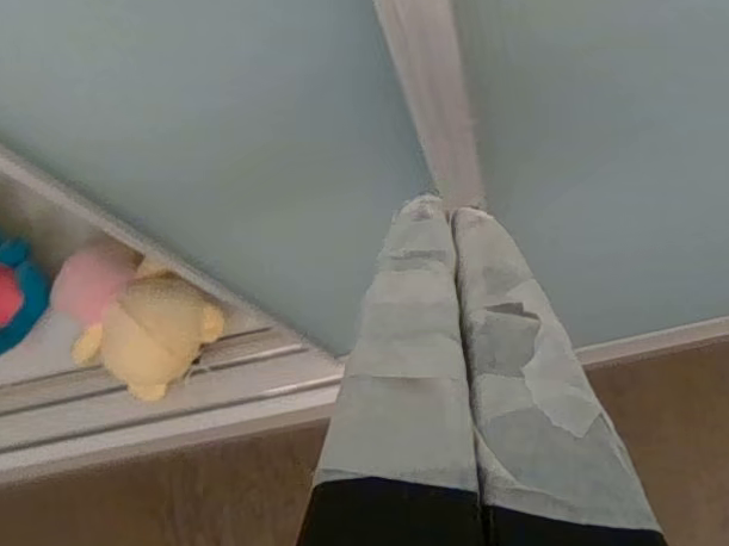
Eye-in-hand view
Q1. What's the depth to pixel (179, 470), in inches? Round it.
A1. Approximately 36 inches.

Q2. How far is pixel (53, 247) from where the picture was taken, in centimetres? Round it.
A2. Approximately 92 centimetres.

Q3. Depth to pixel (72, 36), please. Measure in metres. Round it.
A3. Approximately 0.23 metres.

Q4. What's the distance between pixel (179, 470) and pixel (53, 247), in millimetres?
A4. Approximately 308 millimetres.

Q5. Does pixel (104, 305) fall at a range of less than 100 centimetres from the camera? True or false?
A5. True.

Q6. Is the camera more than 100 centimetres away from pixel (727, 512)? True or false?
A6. False.

